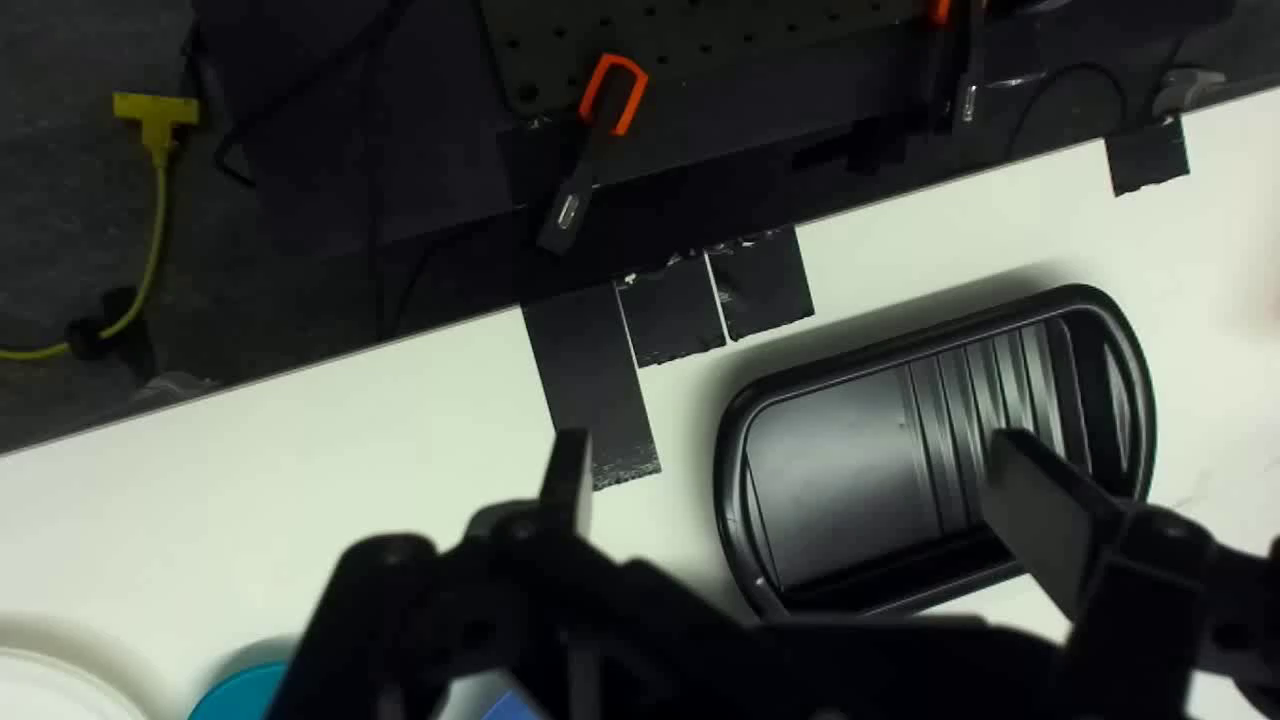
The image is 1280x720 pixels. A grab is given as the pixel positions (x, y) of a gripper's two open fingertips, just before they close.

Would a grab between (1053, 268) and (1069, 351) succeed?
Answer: No

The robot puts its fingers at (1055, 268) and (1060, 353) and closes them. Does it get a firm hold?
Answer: No

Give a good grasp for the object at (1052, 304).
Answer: [[879, 314], [887, 386]]

